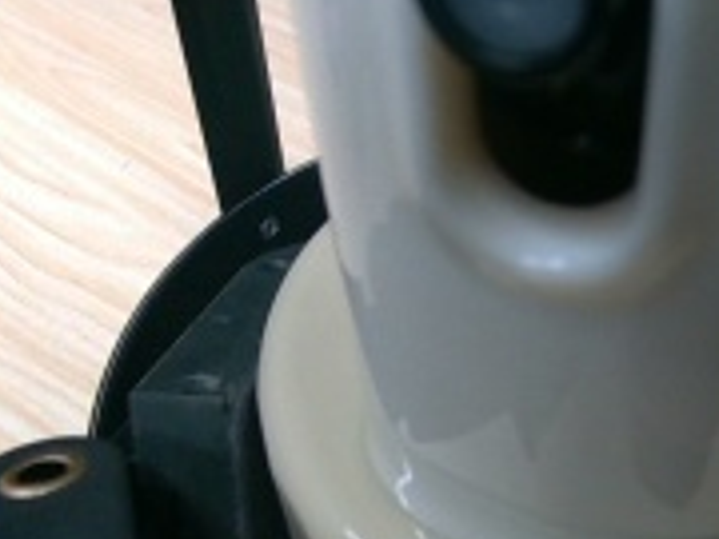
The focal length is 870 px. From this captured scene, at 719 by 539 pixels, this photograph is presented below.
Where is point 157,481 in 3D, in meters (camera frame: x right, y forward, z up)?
(-0.016, 0.079, -0.018)

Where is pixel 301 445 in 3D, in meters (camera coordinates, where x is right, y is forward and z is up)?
(-0.004, 0.071, -0.014)

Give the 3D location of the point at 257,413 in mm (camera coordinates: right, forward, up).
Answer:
(-8, 79, -12)

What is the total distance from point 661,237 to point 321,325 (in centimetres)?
4.2

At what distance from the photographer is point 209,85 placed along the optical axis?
0.864ft

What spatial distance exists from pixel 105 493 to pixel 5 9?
47.7 cm

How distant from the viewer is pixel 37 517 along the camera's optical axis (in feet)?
0.222

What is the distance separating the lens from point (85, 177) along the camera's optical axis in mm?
380

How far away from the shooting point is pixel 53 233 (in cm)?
35.7

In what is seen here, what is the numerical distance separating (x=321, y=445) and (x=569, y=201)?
0.034 m

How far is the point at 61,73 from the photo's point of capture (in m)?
0.440

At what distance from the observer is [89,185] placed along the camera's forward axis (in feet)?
1.233

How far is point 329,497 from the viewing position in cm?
6.8

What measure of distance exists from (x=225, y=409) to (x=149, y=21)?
0.431m

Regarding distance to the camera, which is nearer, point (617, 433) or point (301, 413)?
point (617, 433)

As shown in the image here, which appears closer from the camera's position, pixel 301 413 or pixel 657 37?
pixel 657 37

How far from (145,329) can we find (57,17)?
0.280m

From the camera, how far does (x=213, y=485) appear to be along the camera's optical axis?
7.7 centimetres

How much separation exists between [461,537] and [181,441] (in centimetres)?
2.7

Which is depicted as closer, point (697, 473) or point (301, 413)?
point (697, 473)

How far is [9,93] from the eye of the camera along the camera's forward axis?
16.96 inches
